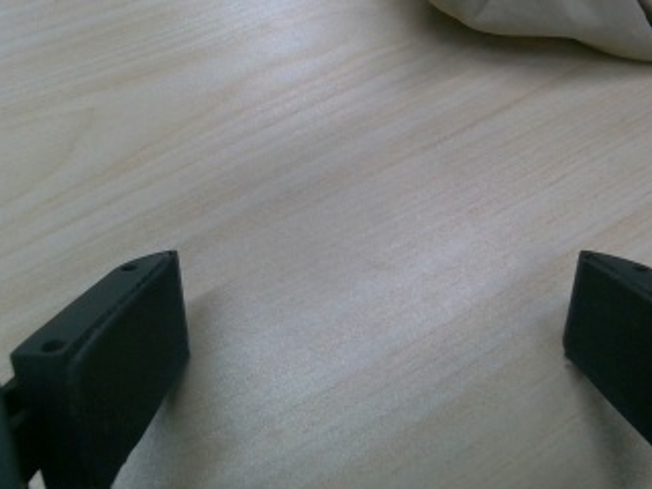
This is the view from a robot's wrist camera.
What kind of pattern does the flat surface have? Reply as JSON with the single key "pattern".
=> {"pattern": "wood grain"}
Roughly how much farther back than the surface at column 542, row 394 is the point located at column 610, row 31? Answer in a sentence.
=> It's 4.4 cm farther away.
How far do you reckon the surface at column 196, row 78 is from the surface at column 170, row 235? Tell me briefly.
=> Just about 5.7 cm.
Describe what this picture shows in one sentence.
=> Two dark gripper jaws are held open over a pale wood-grain surface, with part of a beige or greyish item visible at the top right edge.
